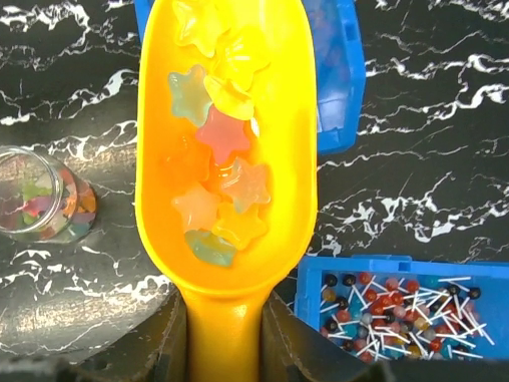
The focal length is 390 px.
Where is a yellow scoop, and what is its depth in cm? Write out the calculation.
Pixel: (223, 297)
Endpoints: (141, 236), (310, 236)
Span in the image = 310 - 141 = 169 px
Actual span ≈ 5.2 cm
Depth = focal length * actual span / span in the image = 390 * 5.2 / 169 = 12.0 cm
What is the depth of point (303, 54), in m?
0.128
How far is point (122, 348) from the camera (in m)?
0.087
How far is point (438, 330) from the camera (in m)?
0.437
